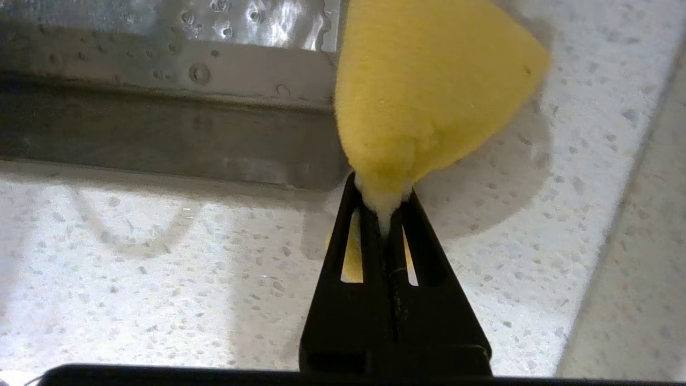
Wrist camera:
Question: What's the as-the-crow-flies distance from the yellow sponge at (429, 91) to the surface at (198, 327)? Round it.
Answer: 14 cm

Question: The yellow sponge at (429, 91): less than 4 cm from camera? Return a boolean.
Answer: false

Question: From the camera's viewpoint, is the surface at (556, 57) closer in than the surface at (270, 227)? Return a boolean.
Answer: true

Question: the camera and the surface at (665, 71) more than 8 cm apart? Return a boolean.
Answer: true

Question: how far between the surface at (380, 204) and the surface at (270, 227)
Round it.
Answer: 5 cm

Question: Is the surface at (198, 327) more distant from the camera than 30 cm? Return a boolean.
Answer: false

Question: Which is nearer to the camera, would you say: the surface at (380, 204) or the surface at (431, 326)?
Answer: the surface at (431, 326)

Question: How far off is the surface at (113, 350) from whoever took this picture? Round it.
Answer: 16 cm

